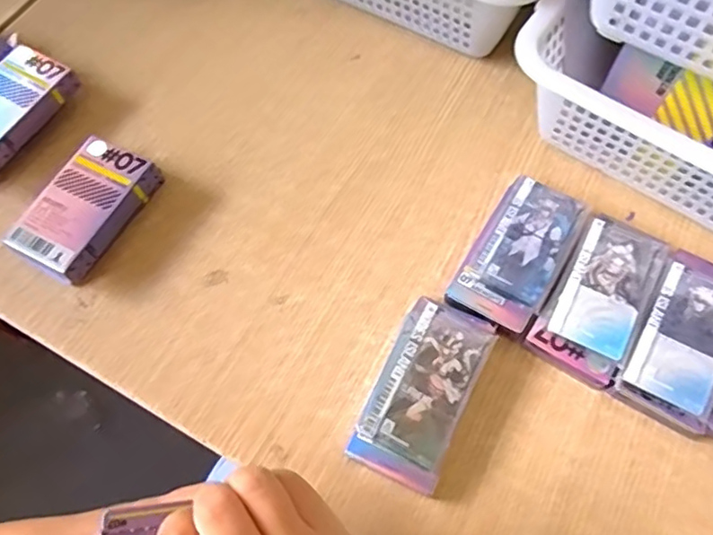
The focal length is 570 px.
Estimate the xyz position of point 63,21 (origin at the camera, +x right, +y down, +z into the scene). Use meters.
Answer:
(-0.297, -0.249, 0.574)

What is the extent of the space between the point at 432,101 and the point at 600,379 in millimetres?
282

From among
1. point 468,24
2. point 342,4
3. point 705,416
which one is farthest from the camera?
point 342,4

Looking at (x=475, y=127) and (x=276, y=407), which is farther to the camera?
(x=475, y=127)

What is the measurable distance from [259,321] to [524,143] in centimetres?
27.7

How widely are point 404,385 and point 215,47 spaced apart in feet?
1.283

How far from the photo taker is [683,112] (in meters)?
0.421

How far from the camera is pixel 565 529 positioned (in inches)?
14.43

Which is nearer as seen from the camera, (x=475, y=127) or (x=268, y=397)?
(x=268, y=397)

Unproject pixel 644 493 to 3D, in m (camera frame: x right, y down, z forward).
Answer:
(0.190, 0.149, 0.375)

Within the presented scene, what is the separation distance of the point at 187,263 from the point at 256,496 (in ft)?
0.866

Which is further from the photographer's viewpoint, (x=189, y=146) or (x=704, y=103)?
(x=189, y=146)

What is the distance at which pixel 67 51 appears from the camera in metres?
0.549

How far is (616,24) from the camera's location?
36.7 cm

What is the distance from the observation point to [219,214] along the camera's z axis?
474mm

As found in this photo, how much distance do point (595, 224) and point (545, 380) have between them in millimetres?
123

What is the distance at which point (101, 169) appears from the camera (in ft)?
1.460

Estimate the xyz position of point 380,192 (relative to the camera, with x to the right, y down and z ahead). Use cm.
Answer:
(2.0, -6.3, 48.0)

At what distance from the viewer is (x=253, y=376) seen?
415 millimetres

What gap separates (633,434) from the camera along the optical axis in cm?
39.1

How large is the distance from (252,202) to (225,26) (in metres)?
0.215

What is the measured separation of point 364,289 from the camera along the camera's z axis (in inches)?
17.41

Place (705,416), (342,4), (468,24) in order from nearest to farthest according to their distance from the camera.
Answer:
(705,416)
(468,24)
(342,4)
